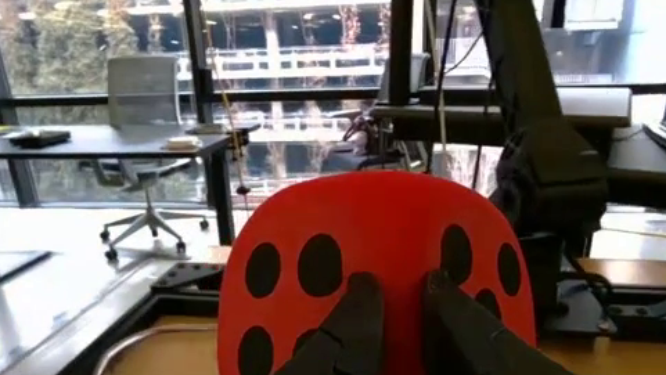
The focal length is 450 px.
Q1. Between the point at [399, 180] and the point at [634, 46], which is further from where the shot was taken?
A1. the point at [634, 46]

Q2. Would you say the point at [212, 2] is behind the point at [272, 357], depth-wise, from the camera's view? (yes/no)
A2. yes

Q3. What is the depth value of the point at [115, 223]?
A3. 2.97 metres

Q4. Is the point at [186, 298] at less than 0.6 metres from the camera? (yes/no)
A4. yes

